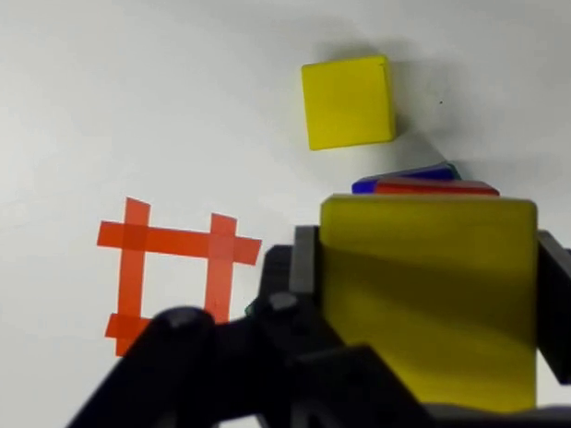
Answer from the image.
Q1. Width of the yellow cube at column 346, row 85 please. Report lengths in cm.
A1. 4.9 centimetres.

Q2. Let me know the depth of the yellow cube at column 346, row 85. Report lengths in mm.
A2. 358 millimetres.

